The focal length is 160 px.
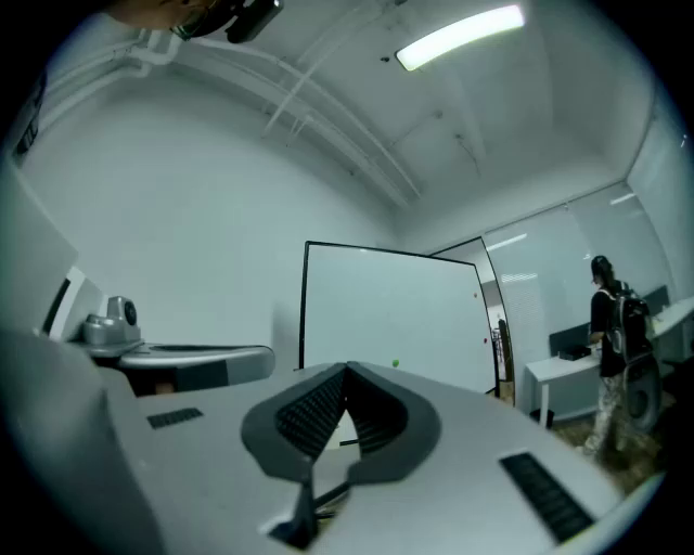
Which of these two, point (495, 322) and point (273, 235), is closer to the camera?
point (273, 235)

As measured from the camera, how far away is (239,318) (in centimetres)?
75.2

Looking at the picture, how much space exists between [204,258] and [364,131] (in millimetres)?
2013

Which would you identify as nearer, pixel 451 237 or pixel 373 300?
pixel 373 300

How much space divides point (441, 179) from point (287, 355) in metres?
3.168

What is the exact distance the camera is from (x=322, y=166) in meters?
1.707

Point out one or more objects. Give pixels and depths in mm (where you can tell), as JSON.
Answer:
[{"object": "desk", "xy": [558, 373]}, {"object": "person", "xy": [607, 324]}, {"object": "black-framed board", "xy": [389, 308], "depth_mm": 750}]

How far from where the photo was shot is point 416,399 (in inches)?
2.46

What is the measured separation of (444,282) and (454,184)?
221.2 cm

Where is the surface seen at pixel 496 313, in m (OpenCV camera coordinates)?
(1.747, 0.420, 1.510)

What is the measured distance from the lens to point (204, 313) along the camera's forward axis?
632 millimetres

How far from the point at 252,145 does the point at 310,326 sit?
5.059ft

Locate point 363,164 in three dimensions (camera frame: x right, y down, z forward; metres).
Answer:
(0.205, -1.447, 1.821)

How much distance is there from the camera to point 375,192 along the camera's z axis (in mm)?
2518

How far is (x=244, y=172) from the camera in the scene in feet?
3.145

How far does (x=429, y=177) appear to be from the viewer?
2.317m

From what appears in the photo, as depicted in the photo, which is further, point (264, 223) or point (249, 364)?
point (264, 223)

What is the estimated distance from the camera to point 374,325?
70.1cm
